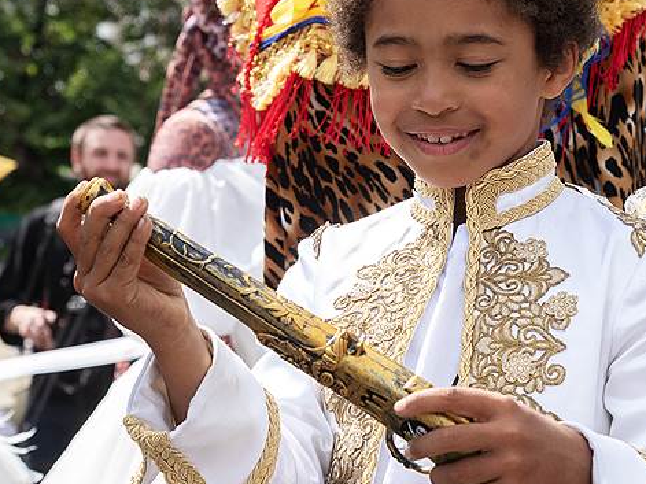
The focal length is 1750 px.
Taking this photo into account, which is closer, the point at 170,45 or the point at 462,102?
the point at 462,102

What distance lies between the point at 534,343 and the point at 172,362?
0.48 metres

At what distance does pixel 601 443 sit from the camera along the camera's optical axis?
2.01 metres

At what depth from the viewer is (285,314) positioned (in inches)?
80.6

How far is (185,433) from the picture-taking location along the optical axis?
7.21 ft

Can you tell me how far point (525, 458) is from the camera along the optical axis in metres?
1.91

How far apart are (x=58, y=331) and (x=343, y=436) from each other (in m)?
4.71

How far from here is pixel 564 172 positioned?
9.87 ft

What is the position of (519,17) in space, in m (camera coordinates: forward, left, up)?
(2.24, -0.25, 0.29)

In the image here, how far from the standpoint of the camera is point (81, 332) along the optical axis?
6921 millimetres

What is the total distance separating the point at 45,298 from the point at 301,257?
462 cm

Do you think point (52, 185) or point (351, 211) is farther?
point (52, 185)

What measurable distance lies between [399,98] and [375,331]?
1.14 ft

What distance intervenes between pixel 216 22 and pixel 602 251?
2.92 meters

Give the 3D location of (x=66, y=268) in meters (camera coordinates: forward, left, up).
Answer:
(7.15, 1.04, -0.11)

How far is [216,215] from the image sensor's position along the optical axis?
16.2 ft

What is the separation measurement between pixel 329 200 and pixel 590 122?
1.84 ft

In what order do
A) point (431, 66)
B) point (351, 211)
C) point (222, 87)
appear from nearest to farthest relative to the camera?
point (431, 66)
point (351, 211)
point (222, 87)

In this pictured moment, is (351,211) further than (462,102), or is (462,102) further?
(351,211)

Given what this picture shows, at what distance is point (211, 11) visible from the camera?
5.08m

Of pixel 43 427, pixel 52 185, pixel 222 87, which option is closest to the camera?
pixel 222 87

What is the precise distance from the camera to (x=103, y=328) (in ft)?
22.7

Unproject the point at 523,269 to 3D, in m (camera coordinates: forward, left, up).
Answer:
(2.36, -0.27, -0.04)
